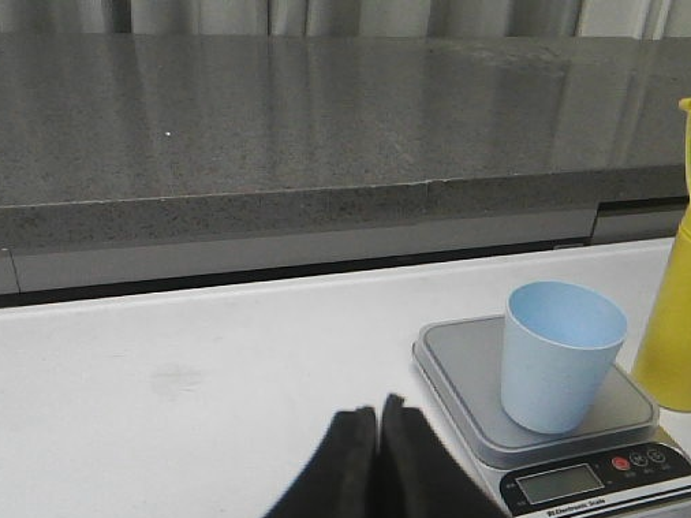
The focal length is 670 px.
> Can I get the width of the cup?
Options: 10.9 cm | 4.0 cm | 6.6 cm | 18.0 cm
6.6 cm
